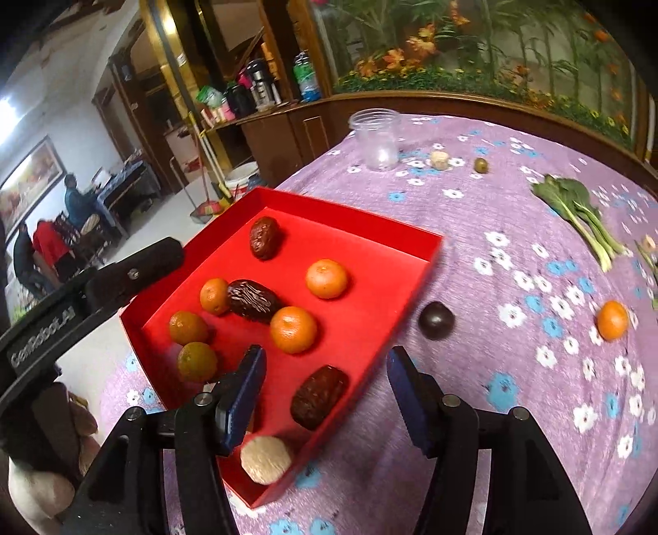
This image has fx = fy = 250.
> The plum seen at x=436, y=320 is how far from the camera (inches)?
6.4 in or so.
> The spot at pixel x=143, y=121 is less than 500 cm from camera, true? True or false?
True
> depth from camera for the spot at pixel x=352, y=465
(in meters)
The camera is 0.128 m from the spot at pixel x=352, y=465.
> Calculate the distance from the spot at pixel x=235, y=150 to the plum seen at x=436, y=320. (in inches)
Looks like 86.6 in.
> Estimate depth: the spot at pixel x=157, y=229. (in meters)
Close to 2.342 m.
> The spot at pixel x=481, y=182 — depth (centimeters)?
The spot at pixel x=481, y=182 sits about 28.4 cm away.
